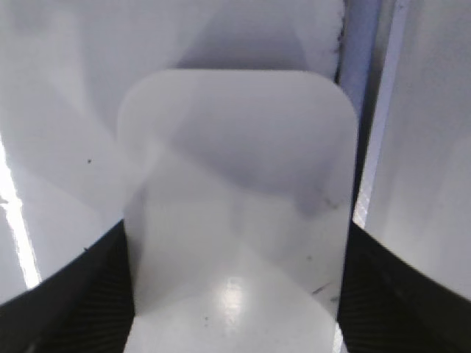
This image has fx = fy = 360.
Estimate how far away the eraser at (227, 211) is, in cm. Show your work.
True size ≈ 5.9 cm
Edges: (125, 211), (349, 211)
Size in the image = 349 - 125 = 224 px
Depth = focal length · true size / size in the image = 360 · 5.9 / 224 = 9.5 cm
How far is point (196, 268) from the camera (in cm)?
9.9
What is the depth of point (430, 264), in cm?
15.6
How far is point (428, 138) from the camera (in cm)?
13.0
